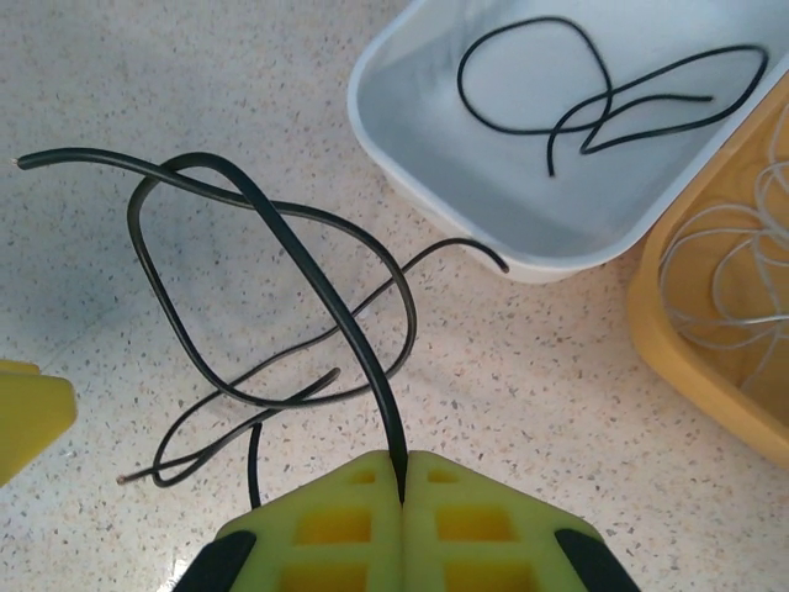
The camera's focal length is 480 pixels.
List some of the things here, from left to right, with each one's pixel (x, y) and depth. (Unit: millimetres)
white plastic bin: [469, 178], 289 mm
orange plastic bin: [746, 391], 241 mm

